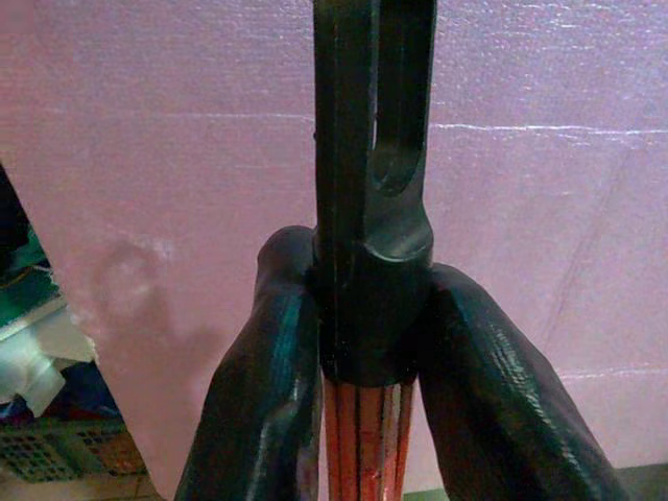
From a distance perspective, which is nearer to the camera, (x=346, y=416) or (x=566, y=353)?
(x=346, y=416)

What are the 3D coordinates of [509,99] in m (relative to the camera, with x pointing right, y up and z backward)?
(0.075, 0.065, -0.184)

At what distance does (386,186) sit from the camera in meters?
0.068

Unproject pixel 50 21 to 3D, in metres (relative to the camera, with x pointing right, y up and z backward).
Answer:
(-0.106, 0.084, -0.156)

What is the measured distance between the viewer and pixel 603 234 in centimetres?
22.9

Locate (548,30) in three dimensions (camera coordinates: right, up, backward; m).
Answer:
(0.084, 0.087, -0.169)

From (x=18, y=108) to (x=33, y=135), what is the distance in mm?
11

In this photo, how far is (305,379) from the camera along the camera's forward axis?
6.2cm

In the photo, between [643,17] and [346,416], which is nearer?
[346,416]

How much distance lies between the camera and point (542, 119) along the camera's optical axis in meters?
0.191

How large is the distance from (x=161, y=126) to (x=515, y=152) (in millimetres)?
160

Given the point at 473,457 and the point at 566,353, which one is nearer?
the point at 473,457

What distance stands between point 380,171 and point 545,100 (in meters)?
0.153

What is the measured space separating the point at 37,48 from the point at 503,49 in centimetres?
18.2

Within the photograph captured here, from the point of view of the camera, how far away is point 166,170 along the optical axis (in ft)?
0.635

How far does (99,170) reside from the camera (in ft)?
0.626

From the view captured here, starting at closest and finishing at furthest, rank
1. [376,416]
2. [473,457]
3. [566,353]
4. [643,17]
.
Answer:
[473,457] < [376,416] < [643,17] < [566,353]

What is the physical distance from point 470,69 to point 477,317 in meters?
0.140

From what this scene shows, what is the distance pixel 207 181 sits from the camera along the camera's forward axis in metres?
0.198

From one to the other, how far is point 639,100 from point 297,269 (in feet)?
0.632

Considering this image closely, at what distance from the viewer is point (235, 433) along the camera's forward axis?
0.183 ft

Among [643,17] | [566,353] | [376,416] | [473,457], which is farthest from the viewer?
[566,353]

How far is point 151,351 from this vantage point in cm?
25.9
